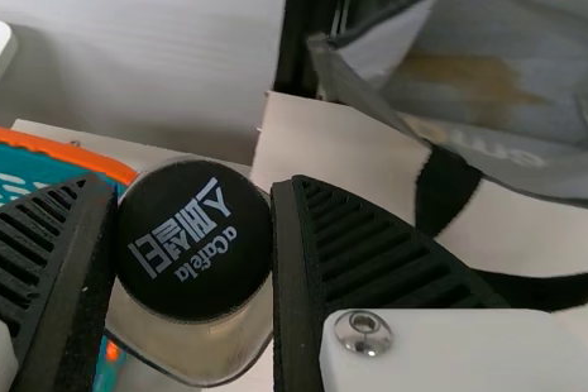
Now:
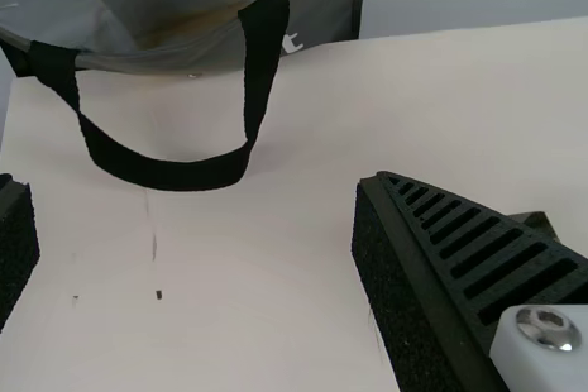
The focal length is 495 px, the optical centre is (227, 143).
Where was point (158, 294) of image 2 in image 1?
hidden
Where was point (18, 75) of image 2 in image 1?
[277, 87]
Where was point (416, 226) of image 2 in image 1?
on the gripper
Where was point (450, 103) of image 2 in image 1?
out of view
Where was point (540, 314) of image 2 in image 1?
on the gripper
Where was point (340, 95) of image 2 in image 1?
out of view
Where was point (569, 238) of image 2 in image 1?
out of view
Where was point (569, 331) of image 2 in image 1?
on the gripper
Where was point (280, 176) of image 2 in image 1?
hidden
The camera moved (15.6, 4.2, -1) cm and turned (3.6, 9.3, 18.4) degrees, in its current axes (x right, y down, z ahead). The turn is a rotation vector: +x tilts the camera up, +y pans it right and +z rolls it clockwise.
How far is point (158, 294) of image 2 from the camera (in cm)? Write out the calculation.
Match in image 1: hidden, so can't triangulate
Depth by eye ≈ 34.3 cm
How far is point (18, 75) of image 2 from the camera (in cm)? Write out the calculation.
Match in image 1: (277, 87)
Lens distortion: small
Corrected for the turn = (277, 87) rotated by (-3.6, -9.3, -18.4) degrees = (183, 118)
Parallax in x = 183 - 18 = 165 px
Pixels from centre = 183 - 227 = -44 px
Depth = (focal length * move right - pixels from centre * move ahead) / parallax = (495 * 15.6 - (-44) * (-1)) / 165 = (7722 - 44) / 165 = 7678 / 165 = 46.5 cm
